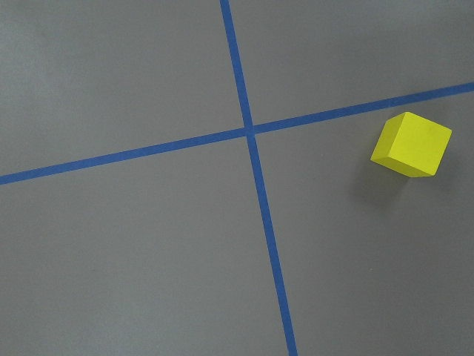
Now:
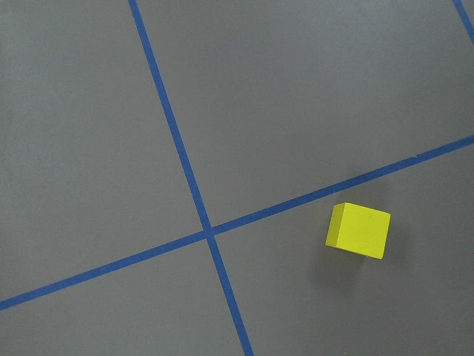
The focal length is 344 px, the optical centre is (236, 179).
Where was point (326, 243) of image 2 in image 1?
[372, 158]
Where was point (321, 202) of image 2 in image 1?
[374, 115]
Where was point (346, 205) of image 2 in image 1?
[406, 114]
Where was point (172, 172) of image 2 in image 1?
[220, 61]
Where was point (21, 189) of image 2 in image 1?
[57, 58]
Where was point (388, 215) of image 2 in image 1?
[449, 131]
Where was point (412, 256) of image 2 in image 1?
[459, 184]
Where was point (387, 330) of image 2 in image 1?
[418, 254]
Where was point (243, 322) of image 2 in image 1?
[272, 225]
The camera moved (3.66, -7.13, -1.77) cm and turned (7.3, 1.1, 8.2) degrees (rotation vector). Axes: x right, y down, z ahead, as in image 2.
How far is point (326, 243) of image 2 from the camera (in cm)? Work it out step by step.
Same point in image 1: (372, 158)
Lens distortion: small
With the camera's turn undone = (372, 158) rotated by (-7.3, -1.1, -8.2) degrees = (363, 183)
Parallax in y = 183 − 243 = -60 px
Pixels from centre = 183 − 179 = 4 px
Depth = (focal length × move down − pixels from centre × move ahead) ÷ parallax = (344 × (-7.13) − 4 × (-1.77)) ÷ (-60) = (-2452.72 − (-7.08)) ÷ (-60) = -2445.64 ÷ (-60) = 40.8 cm
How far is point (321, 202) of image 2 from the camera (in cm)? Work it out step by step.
Same point in image 1: (374, 115)
Lens distortion: small
With the camera's turn undone = (374, 115) rotated by (-7.3, -1.1, -8.2) degrees = (357, 142)
Parallax in y = 142 − 202 = -60 px
Pixels from centre = 142 − 179 = -37 px
Depth = (focal length × move down − pixels from centre × move ahead) ÷ parallax = (344 × (-7.13) − (-37) × (-1.77)) ÷ (-60) = (-2452.72 − 65.49) ÷ (-60) = -2518.21 ÷ (-60) = 42.0 cm
